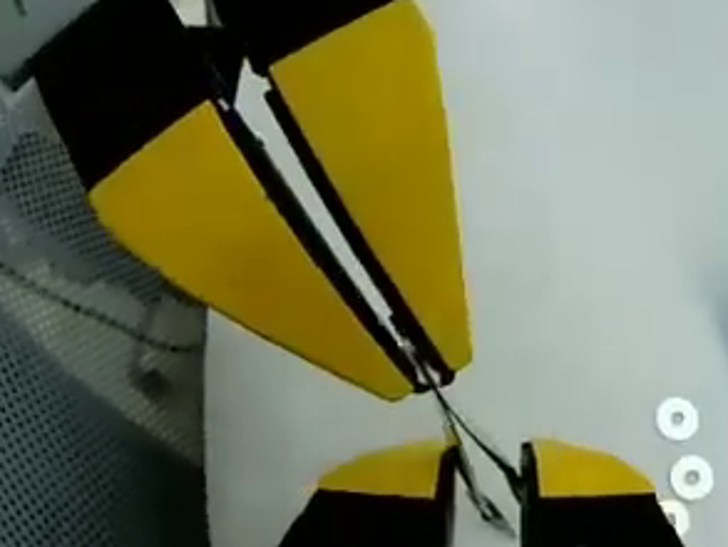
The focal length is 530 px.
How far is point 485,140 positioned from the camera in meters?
0.257

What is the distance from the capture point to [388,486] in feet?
0.292

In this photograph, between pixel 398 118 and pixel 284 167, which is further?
pixel 284 167

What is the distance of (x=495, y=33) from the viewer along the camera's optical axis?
1.027ft

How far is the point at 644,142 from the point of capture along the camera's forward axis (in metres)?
0.237

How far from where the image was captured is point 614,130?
0.245 metres

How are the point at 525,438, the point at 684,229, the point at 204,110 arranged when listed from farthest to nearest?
the point at 684,229 → the point at 525,438 → the point at 204,110

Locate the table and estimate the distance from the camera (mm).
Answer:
(679, 50), 276 mm

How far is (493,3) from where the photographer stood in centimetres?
33.7

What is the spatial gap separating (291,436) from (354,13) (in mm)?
162

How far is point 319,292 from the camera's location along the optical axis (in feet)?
0.221

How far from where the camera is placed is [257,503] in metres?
0.178

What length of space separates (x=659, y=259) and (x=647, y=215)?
0.085 ft

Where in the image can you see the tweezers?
[503, 471]

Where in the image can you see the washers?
(679, 421)

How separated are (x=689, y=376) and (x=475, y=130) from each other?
0.534 feet

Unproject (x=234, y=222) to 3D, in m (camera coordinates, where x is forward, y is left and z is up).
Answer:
(0.064, 0.016, 0.006)

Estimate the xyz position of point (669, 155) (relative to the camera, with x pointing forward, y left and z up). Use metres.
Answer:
(0.229, -0.153, 0.057)

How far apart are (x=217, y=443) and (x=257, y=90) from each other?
21.7 centimetres

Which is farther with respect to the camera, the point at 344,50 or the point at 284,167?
the point at 284,167
